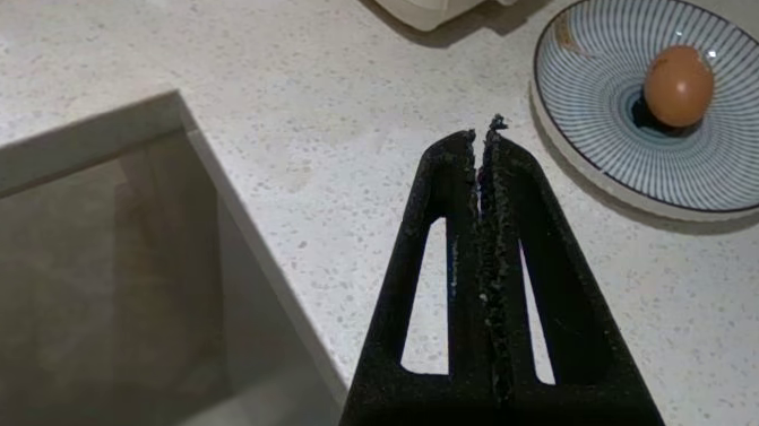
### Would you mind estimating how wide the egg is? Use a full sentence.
A grasp on the egg requires a jaw opening of about 0.042 m.

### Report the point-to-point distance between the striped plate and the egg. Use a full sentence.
A straight line from the striped plate to the egg would be 0.062 m long.

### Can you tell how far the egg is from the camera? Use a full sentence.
The picture puts the egg at a depth of 0.446 m.

